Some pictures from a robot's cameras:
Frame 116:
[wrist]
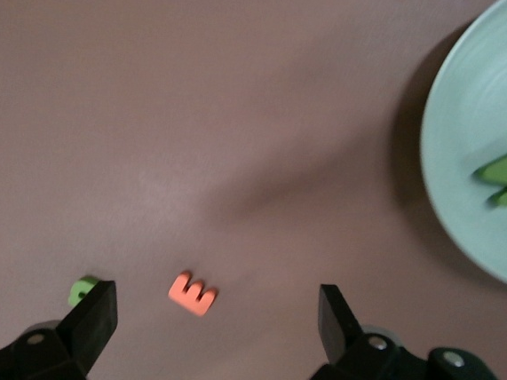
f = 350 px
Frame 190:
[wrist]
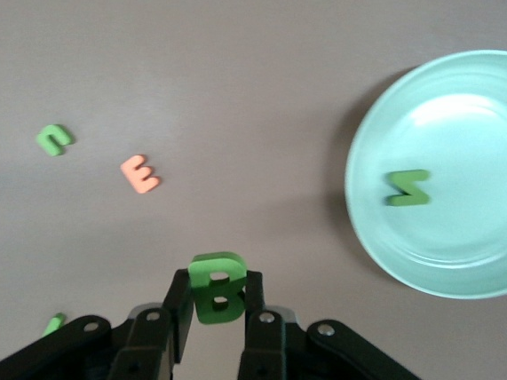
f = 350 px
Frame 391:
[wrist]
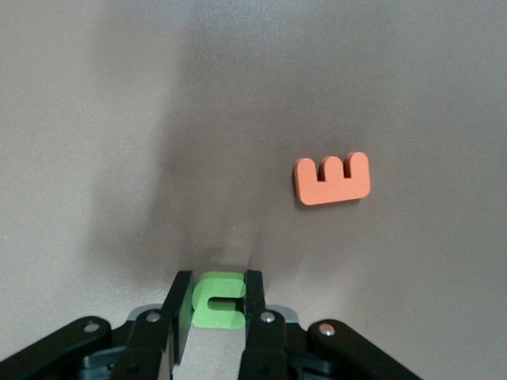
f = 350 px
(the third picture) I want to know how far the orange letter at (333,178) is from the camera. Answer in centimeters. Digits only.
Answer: 15.1
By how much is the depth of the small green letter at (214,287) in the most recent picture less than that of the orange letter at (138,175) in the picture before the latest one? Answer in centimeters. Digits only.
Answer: 15.0
